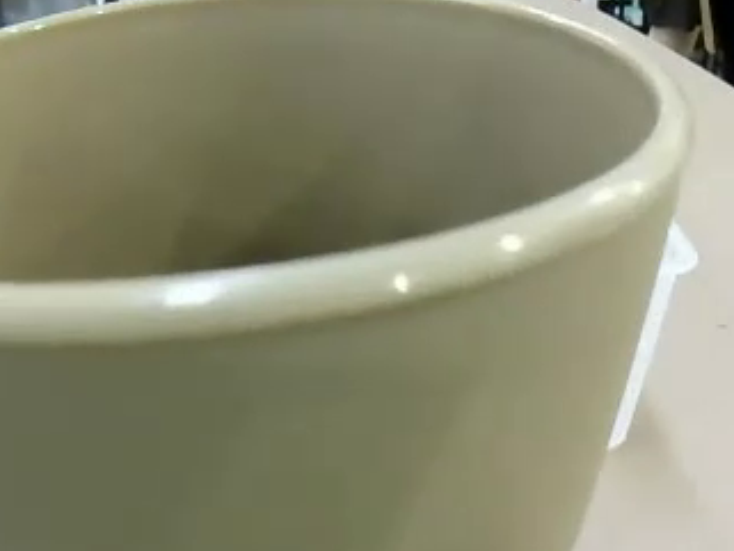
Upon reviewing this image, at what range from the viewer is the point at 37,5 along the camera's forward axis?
3641 mm

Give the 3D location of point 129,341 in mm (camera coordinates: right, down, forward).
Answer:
(-13, 4, 44)

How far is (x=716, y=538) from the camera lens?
223mm

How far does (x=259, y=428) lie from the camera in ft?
0.159

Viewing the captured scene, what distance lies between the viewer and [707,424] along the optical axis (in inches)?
10.54

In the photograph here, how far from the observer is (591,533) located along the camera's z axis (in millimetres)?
229

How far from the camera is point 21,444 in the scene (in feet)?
0.155

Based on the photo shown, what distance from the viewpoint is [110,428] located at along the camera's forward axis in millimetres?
47

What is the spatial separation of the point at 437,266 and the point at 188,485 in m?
0.020

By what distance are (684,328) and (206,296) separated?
0.304 meters

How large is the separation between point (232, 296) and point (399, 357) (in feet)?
0.035

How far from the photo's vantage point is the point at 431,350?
1.95 inches

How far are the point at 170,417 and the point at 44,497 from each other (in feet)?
0.037

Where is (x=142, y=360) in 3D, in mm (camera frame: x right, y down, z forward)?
(-12, 5, 45)

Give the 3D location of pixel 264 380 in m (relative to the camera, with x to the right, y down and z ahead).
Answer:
(-0.006, 0.006, 0.047)

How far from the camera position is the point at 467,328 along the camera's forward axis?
1.96 inches
